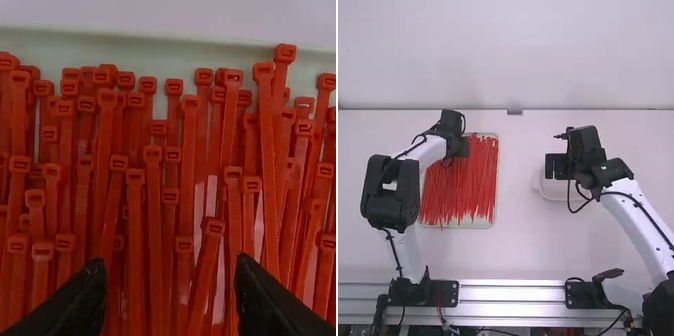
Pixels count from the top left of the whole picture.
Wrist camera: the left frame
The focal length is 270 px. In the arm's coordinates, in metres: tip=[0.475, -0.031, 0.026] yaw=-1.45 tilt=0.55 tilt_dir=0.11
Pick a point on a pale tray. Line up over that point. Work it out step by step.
Pale tray: at (151, 49)
Spot straight below the gripper: (171, 247)
Gap right in the picture ≈ -0.010 m
Gap up in the picture ≈ 0.102 m
Picture right, in the arm's axes = (cos(yaw), sin(yaw)) = (cos(-1.45), sin(-1.45)) = (0.121, -0.993)
Picture up, in the arm's axes = (-sin(yaw), cos(yaw)) = (0.993, 0.121)
Move = gap right × picture right + gap up × picture up = -0.010 × (0.121, -0.993) + 0.102 × (0.993, 0.121) = (0.100, 0.022) m
Target = tip + move = (0.475, -0.031) + (0.100, 0.022) = (0.575, -0.009) m
Distance to move = √(0.100² + 0.022²) = 0.102 m
Already lined up (within 0.02 m)? 0.102 ≥ 0.02, so no
